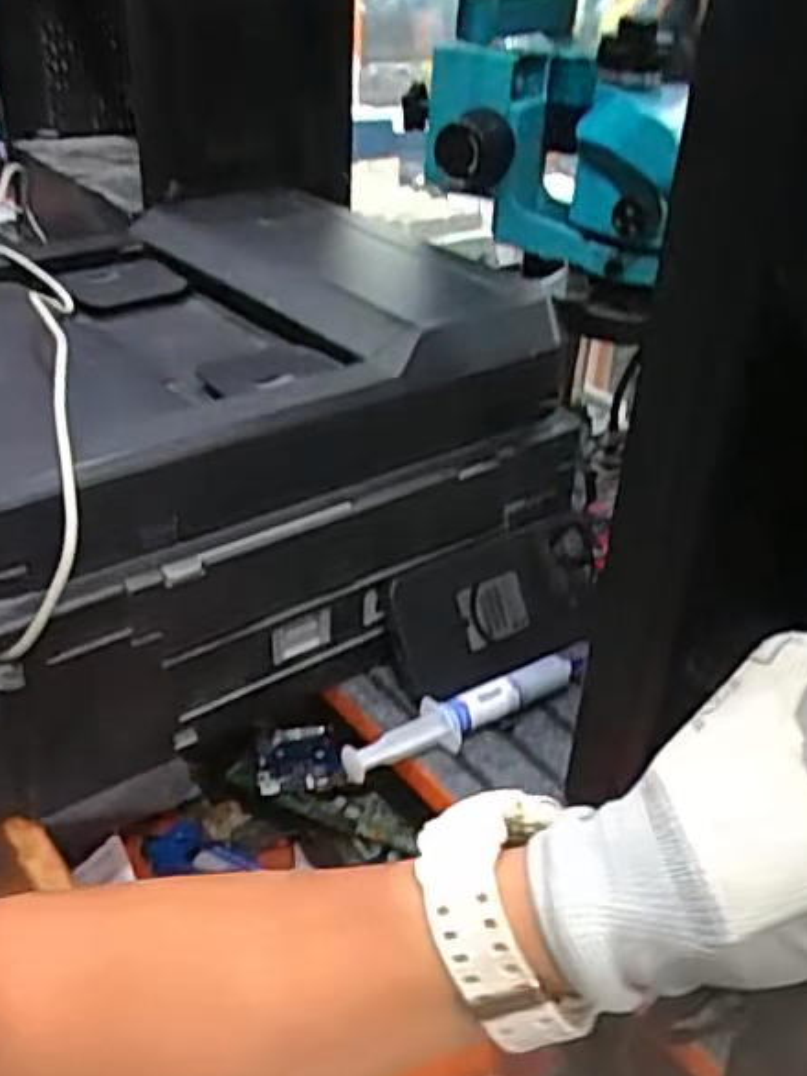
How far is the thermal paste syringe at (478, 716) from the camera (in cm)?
59.0
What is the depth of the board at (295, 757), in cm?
67.5
